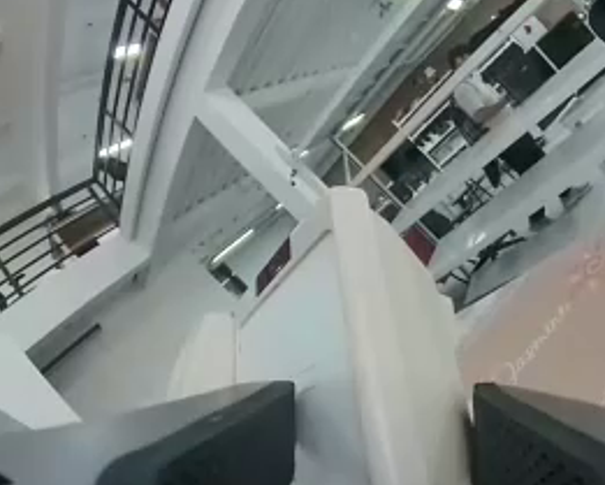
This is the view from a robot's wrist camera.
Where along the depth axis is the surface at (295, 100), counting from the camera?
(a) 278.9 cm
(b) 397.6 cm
b
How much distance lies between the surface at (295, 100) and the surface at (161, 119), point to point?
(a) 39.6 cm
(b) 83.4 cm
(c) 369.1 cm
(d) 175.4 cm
d
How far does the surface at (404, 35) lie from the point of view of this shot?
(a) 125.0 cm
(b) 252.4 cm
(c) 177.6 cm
c
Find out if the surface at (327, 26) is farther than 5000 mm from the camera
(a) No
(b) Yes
a
